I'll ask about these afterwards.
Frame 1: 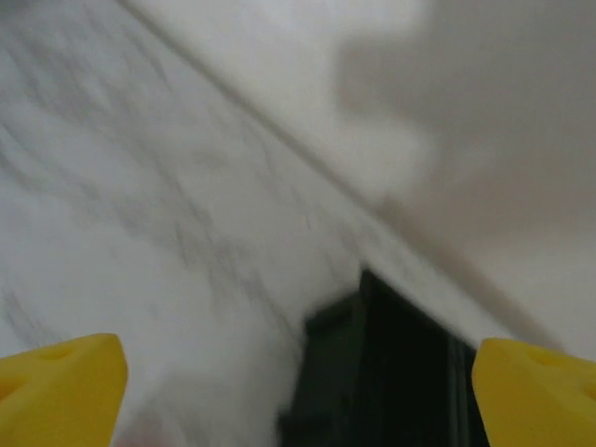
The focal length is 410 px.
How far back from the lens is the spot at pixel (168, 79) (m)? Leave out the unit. 0.430
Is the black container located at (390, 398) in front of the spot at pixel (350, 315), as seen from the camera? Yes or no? no
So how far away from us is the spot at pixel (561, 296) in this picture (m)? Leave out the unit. 0.560
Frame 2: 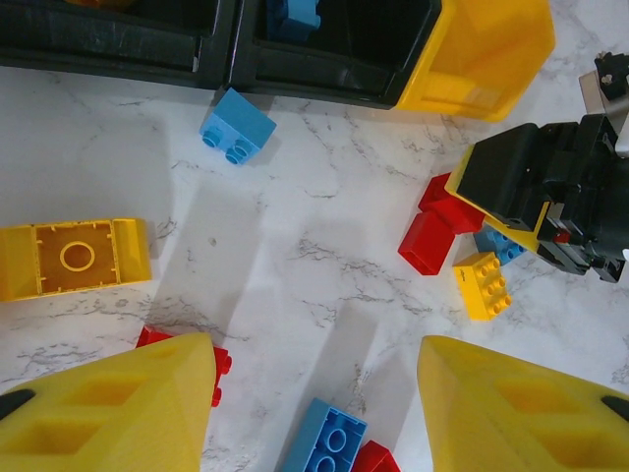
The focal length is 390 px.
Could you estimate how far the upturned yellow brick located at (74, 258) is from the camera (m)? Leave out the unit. 0.172
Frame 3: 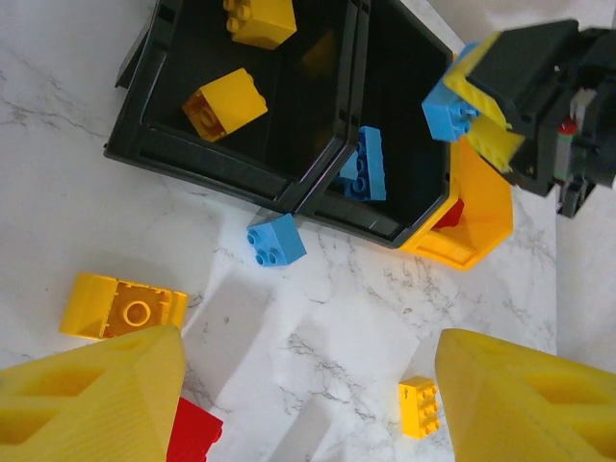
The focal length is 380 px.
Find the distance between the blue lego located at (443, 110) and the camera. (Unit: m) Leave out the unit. 0.247
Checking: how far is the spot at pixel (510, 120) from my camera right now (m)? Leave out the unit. 0.203
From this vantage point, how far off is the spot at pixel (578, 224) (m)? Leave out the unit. 0.692
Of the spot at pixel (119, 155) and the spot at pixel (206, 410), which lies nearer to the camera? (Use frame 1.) spot at pixel (206, 410)
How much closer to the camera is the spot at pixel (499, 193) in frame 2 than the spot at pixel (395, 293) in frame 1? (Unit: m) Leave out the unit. 0.131
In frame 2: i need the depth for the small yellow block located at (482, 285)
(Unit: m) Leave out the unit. 0.304
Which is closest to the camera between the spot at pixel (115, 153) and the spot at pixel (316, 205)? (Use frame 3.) spot at pixel (115, 153)
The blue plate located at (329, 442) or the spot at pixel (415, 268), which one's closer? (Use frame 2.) blue plate located at (329, 442)
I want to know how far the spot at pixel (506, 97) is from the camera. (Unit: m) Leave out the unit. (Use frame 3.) 0.194
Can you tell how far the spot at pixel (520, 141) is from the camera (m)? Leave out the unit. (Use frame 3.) 0.240
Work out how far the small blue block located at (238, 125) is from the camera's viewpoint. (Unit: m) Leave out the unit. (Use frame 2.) 0.204
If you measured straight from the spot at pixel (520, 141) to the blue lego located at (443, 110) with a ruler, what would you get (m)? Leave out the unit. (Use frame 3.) 0.052
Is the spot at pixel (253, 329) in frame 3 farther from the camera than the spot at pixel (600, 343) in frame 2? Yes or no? no
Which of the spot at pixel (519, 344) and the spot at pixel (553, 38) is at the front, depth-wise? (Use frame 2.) spot at pixel (553, 38)
